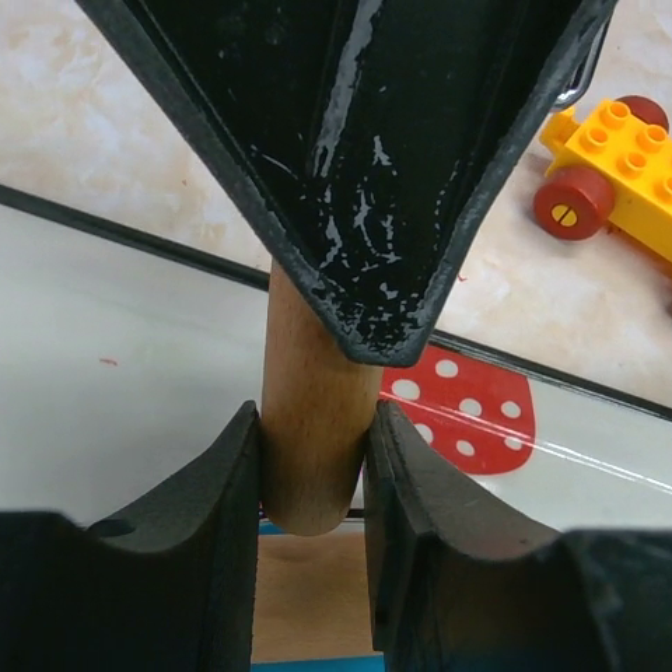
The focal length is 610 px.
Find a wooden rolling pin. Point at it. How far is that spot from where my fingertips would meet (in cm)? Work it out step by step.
Where the fingertips would meet: pixel (322, 414), depth ≈ 14.9 cm
Wooden rolling pin: pixel (318, 388), depth ≈ 11.1 cm
Forward = object depth - fingertip depth = 11.1 - 14.9 = -3.8 cm
Right of the fingertips ≈ -0.1 cm
Down from the fingertips ≈ -1.0 cm
Total distance = √(forward² + right² + down²) = √((-3.8)² + (-0.1)² + (-1.0)²) = 3.9 cm
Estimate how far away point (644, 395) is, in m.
0.215
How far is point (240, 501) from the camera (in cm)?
8.6
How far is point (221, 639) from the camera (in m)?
0.065
